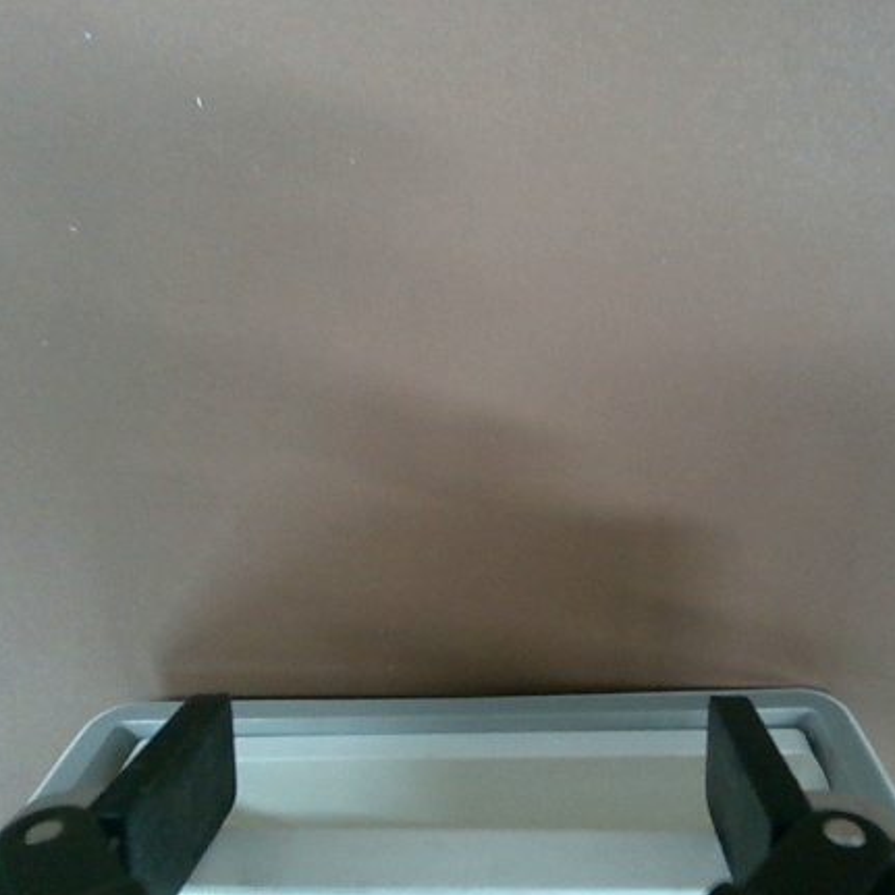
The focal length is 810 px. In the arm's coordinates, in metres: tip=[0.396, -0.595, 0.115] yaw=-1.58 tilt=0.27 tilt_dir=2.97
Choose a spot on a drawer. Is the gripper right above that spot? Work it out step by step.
Drawer: at (474, 717)
Spot straight below the gripper: (506, 495)
Gap right in the image ≈ -0.013 m
Gap up in the image ≈ -0.084 m
Image right, in the arm's axes = (cos(yaw), sin(yaw)) = (cos(-1.58), sin(-1.58)) = (-0.009, -1.000)
Image up, in the arm's axes = (-sin(yaw), cos(yaw)) = (1.000, -0.009)
Move = gap right * image right + gap up * image up = -0.013 * (-0.009, -1.000) + (-0.084) * (1.000, -0.009) = (-0.084, 0.014) m
Goal = tip + move = (0.396, -0.595) + (-0.084, 0.014) = (0.312, -0.581) m
Length of the move = sqrt((-0.084)^2 + 0.014^2) = 0.085 m
Lined up (within 0.02 m)? 0.085 >= 0.02, so no
